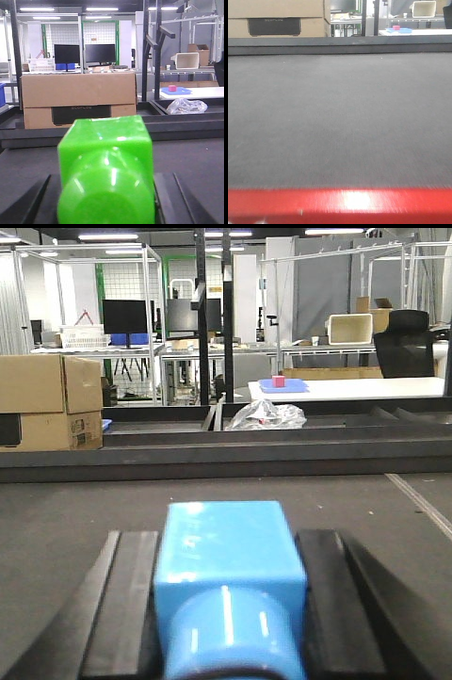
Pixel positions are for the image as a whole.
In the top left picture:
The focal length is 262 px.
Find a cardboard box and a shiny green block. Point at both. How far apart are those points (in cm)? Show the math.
Cardboard box: at (79, 98), depth ≈ 104.3 cm
Shiny green block: at (105, 159), depth ≈ 8.4 cm
Difference across the image ≈ 14.0 cm
Depth difference = 104.3 - 8.4 = 95.9 cm
Distance = √(difference across the image² + depth difference²) = √(14.0² + 95.9²) = 96.9 cm
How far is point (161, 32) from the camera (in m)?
1.761
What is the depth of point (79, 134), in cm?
10.1
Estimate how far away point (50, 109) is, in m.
1.044
